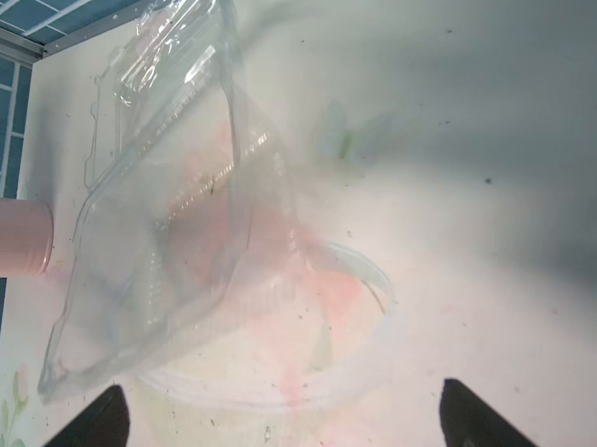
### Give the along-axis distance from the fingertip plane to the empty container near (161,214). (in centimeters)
Approx. 18.0 cm

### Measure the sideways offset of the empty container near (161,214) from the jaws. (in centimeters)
Left 9.9 cm

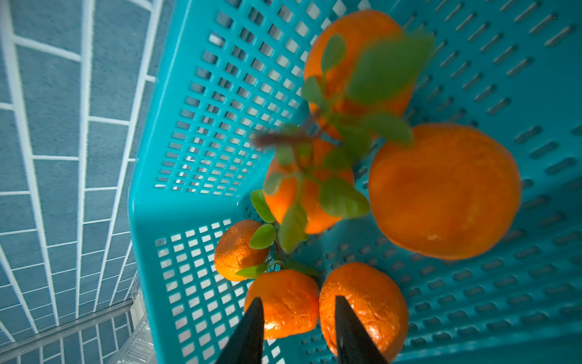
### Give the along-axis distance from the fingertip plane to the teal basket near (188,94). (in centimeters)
Approx. 9.4 cm

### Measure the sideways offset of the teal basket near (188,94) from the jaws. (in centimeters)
Left 7.6 cm

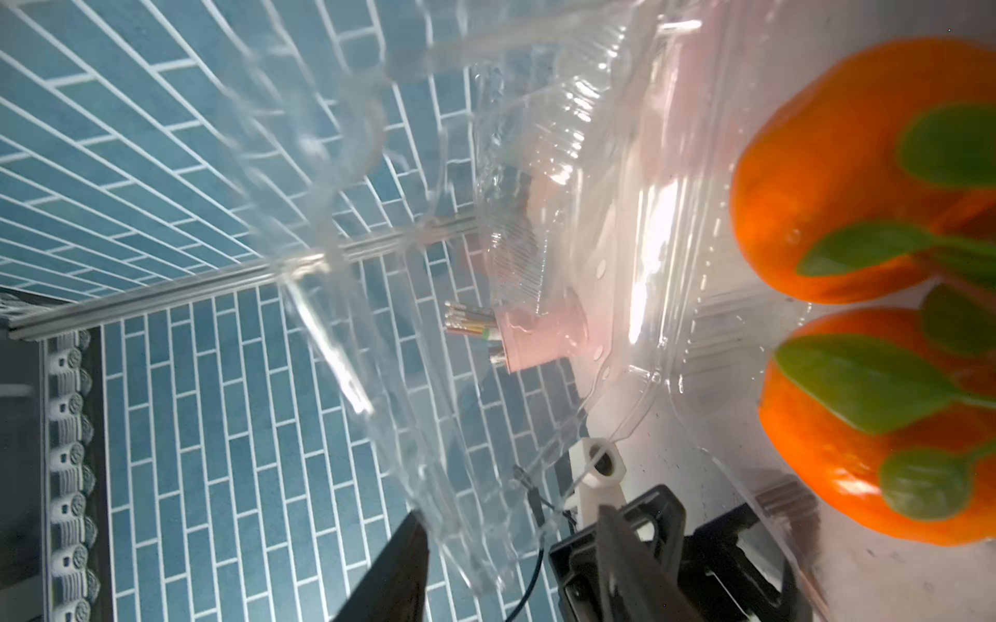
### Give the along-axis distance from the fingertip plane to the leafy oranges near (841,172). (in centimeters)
Approx. 2.0 cm

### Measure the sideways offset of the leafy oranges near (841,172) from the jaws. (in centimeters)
Right 7.3 cm

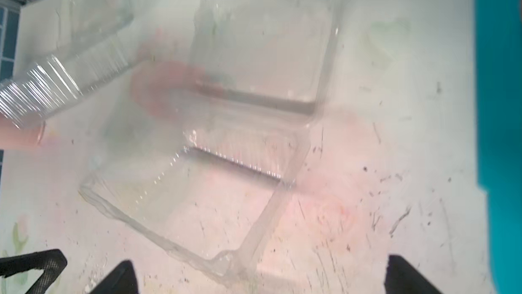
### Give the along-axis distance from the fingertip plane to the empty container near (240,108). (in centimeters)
Approx. 23.2 cm

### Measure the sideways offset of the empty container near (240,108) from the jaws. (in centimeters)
Left 1.7 cm

